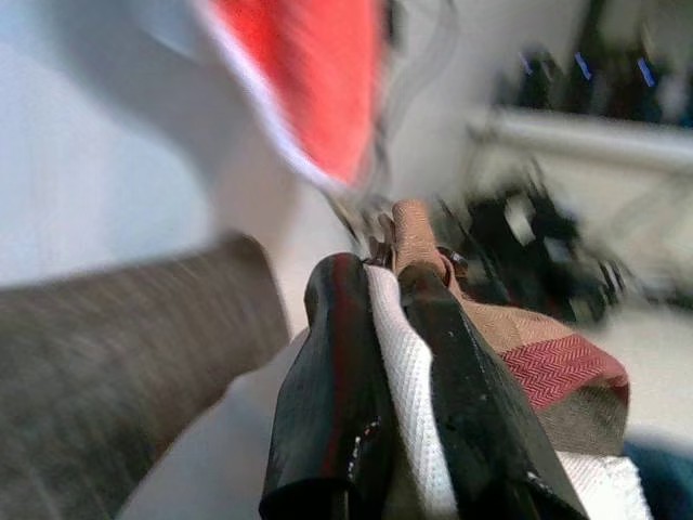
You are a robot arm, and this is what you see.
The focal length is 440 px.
Figure out whether the surface at (195, 192) or the surface at (93, 99) is nearer the camera. the surface at (93, 99)
am i right that the surface at (168, 391) is further from camera than the surface at (625, 381)
True or false? true
Distance of the surface at (42, 454) from the lens? 23 centimetres
Who's farther from the camera here, the surface at (379, 342) or the surface at (406, 263)? the surface at (406, 263)
